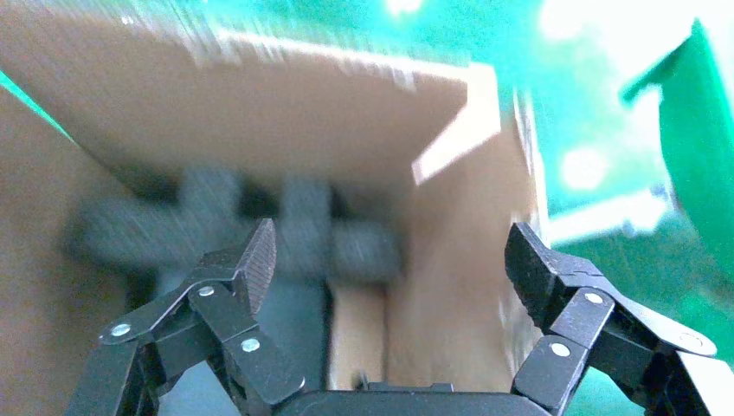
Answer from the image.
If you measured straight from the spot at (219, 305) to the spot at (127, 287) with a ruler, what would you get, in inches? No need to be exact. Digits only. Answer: 11
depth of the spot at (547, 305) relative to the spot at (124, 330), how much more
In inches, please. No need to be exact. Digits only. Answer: 1
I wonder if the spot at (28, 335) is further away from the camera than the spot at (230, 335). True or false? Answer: true
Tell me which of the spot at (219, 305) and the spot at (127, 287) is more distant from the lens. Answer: spot at (127, 287)
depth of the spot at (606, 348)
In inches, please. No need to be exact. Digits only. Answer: 4
